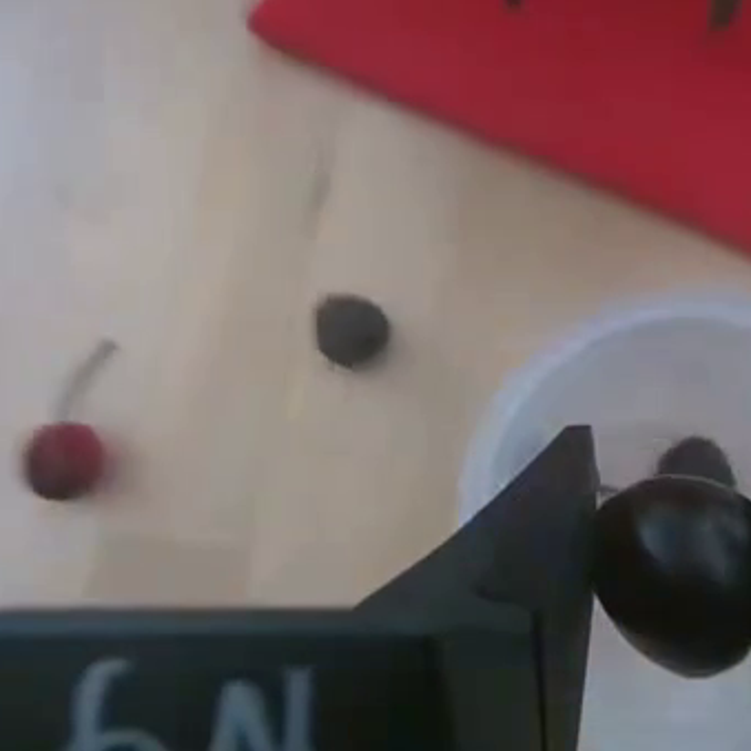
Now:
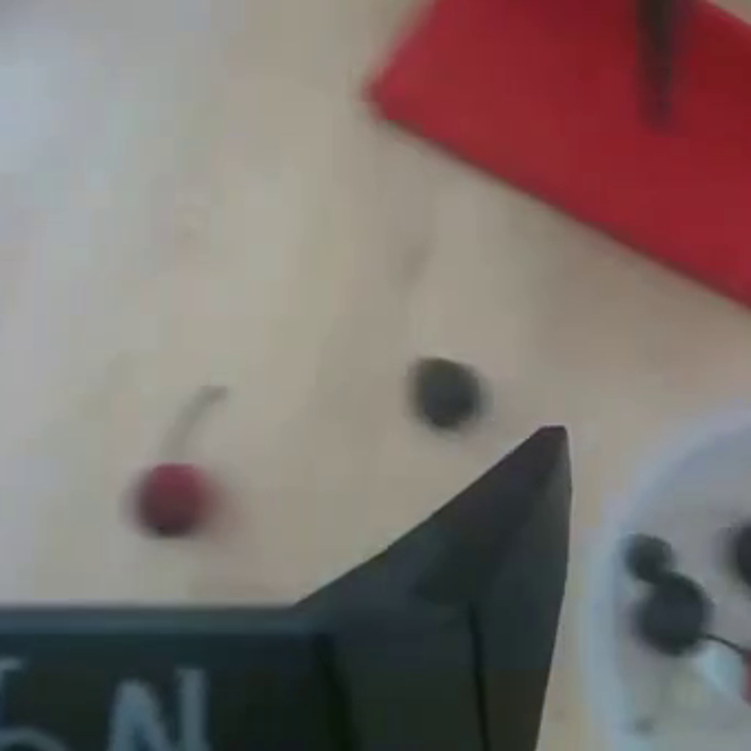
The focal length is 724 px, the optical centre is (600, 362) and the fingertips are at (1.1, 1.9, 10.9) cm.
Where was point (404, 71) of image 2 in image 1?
out of view
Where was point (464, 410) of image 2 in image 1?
[373, 348]
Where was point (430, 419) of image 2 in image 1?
[338, 360]
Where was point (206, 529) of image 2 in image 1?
[104, 487]
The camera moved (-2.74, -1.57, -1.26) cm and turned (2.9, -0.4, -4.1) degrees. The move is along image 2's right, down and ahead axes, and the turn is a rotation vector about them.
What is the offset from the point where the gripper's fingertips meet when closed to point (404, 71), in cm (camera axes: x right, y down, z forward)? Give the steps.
In image 1: out of view, so can't triangulate
Depth ~ 28.9 cm
Right of the camera = (x - centre x) * depth / focal length = (404 - 600) * 28.9 / 724 = -7.8 cm
Down from the camera = (y - centre y) * depth / focal length = (71 - 362) * 28.9 / 724 = -11.6 cm
From the fingertips = (right, down, depth) - fingertips = (-7.8, -11.6, 28.9) - (1.1, 1.9, 10.9) = (-8.9, -13.5, 18.0) cm
Between the fingers? no
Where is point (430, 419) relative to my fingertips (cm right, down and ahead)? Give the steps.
In image 1: (338, 360)
Lens distortion: small
With the camera's turn undone = (338, 360) rotated by (-2.9, 0.4, 4.1) degrees = (343, 378)
Shift in x = 343 - 430 = -87 px
Pixels from centre = 343 - 600 = -257 px
Depth = (focal length * move right - pixels from centre * move ahead) / shift = (724 * (-2.74) - (-257) * (-1.26)) / (-87) = (-1983.76 - 323.82) / (-87) = -2307.58 / (-87) = 26.5 cm
Right of the camera = (x - centre x) * depth / focal length = (430 - 600) * 26.5 / 724 = -6.2 cm
Down from the camera = (y - centre y) * depth / focal length = (419 - 362) * 26.5 / 724 = 2.1 cm
From the fingertips = (right, down, depth) - fingertips = (-6.2, 2.1, 26.5) - (1.1, 1.9, 10.9) = (-7.3, 0.2, 15.6) cm
Between the fingers? no
